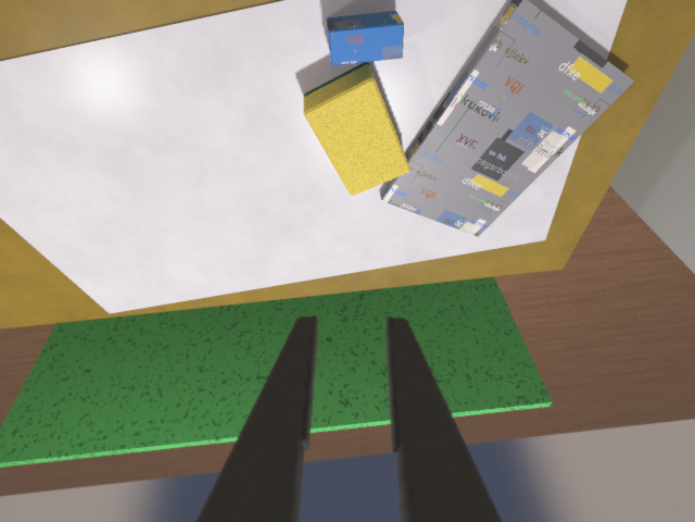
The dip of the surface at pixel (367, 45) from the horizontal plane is 0 deg.
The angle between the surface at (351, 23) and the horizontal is 89 deg.
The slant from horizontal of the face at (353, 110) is 0 deg.
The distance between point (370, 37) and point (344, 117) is 6 cm.
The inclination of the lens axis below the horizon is 43 deg.
